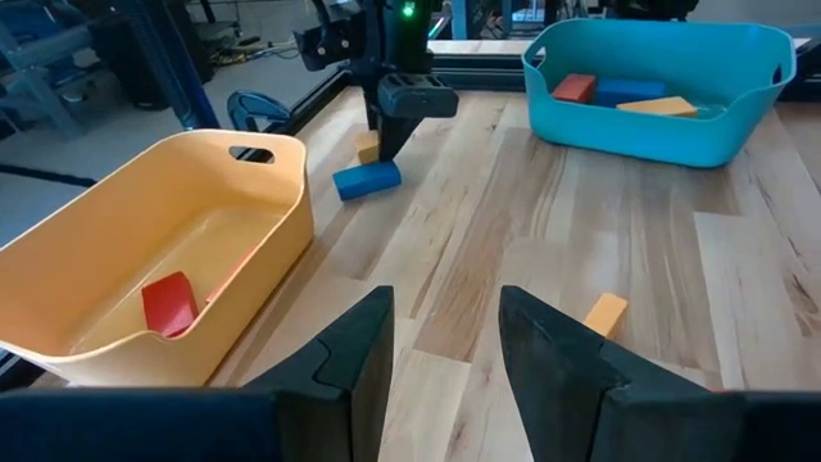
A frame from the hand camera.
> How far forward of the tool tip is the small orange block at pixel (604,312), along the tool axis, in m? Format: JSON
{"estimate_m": 0.103}
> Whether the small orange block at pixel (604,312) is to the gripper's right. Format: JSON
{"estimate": true}
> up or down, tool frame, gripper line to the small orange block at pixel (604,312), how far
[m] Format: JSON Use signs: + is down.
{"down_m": 0.063}
